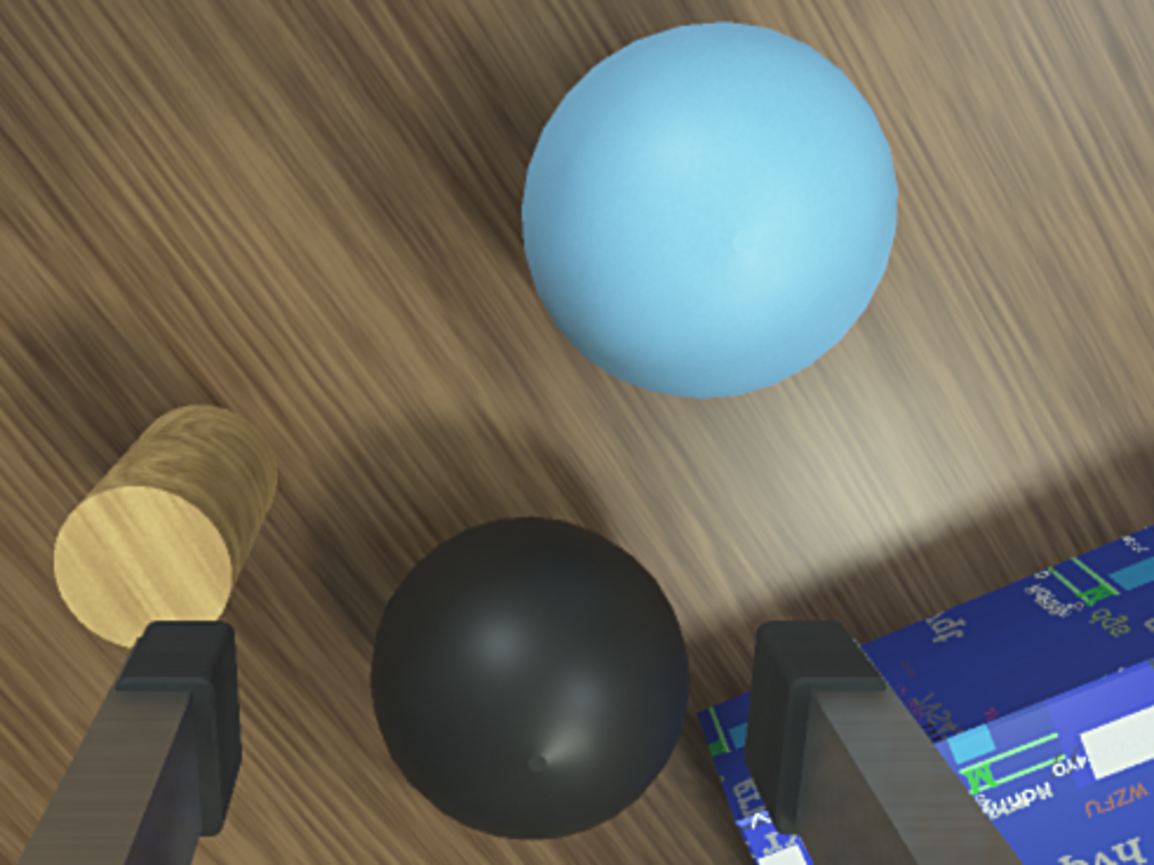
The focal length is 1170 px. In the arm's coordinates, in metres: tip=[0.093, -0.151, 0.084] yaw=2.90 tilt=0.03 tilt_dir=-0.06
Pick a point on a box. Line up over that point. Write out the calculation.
Box: at (1042, 750)
Spot straight below the gripper: (482, 413)
Error right in the image ≈ 0.114 m
Error up in the image ≈ -0.056 m
Image right, in the arm's axes = (cos(yaw), sin(yaw)) = (cos(2.90), sin(2.90)) = (-0.971, 0.239)
Image up, in the arm's axes = (-sin(yaw), cos(yaw)) = (-0.239, -0.971)
Move = error right × image right + error up × image up = 0.114 × (-0.971, 0.239) + (-0.056) × (-0.239, -0.971) = (-0.097, 0.082) m
Goal = tip + move = (0.093, -0.151) + (-0.097, 0.082) = (-0.004, -0.069) m
Distance to move = √((-0.097)² + 0.082²) = 0.127 m
Lined up before the move (within 0.02 m)? 0.127 ≥ 0.02, so no
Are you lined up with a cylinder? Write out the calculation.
Cylinder: at (168, 525)
Spot straight below the gripper: (482, 413)
Error right in the image ≈ -0.058 m
Error up in the image ≈ -0.006 m
Image right, in the arm's axes = (cos(yaw), sin(yaw)) = (cos(2.90), sin(2.90)) = (-0.971, 0.239)
Image up, in the arm's axes = (-sin(yaw), cos(yaw)) = (-0.239, -0.971)
Move = error right × image right + error up × image up = -0.058 × (-0.971, 0.239) + (-0.006) × (-0.239, -0.971) = (0.058, -0.008) m
Goal = tip + move = (0.093, -0.151) + (0.058, -0.008) = (0.151, -0.159) m
Distance to move = √(0.058² + (-0.008)²) = 0.059 m
Lined up (within 0.02 m)? 0.059 ≥ 0.02, so no
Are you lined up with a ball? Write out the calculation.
Ball: at (529, 678)
Spot straight below the gripper: (482, 413)
Error right in the image ≈ 0.008 m
Error up in the image ≈ -0.032 m
Image right, in the arm's axes = (cos(yaw), sin(yaw)) = (cos(2.90), sin(2.90)) = (-0.971, 0.239)
Image up, in the arm's axes = (-sin(yaw), cos(yaw)) = (-0.239, -0.971)
Move = error right × image right + error up × image up = 0.008 × (-0.971, 0.239) + (-0.032) × (-0.239, -0.971) = (0.000, 0.033) m
Goal = tip + move = (0.093, -0.151) + (0.000, 0.033) = (0.093, -0.118) m
Distance to move = √(0.000² + 0.033²) = 0.033 m
Lined up (within 0.02 m)? 0.033 ≥ 0.02, so no
